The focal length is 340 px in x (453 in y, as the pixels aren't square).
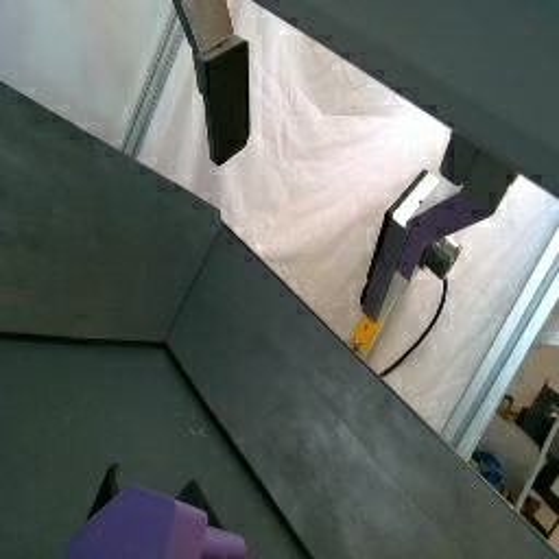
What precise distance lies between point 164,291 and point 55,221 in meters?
0.170

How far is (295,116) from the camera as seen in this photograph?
0.737 meters

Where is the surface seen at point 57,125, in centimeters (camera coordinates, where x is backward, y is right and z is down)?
(-41.6, -26.4, -14.4)

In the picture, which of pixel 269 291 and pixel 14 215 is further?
pixel 269 291

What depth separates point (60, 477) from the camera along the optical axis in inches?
11.00

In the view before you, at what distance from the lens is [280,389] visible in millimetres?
479

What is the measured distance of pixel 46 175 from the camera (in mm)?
397

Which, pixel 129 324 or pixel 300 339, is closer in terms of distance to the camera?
pixel 129 324

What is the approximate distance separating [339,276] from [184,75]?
2.088 feet

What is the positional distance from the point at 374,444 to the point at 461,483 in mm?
107

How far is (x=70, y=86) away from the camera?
2.744ft

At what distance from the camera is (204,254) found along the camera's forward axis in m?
0.615

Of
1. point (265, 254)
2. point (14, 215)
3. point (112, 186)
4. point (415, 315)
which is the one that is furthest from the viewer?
point (265, 254)

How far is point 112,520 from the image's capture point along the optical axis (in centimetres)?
15.5

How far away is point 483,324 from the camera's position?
1.663ft

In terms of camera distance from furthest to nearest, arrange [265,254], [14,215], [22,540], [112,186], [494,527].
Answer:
[265,254] → [112,186] → [494,527] → [14,215] → [22,540]

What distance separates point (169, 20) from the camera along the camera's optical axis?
0.922 metres

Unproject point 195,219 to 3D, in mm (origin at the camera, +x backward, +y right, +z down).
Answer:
(-604, -137, -82)

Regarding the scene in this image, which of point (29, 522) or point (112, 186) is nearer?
point (29, 522)

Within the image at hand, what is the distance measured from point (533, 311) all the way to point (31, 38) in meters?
1.048

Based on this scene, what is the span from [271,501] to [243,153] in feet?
1.789

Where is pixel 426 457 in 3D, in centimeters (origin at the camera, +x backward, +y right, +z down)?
(-43.0, 19.5, 16.7)

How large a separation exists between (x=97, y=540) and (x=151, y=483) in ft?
0.627
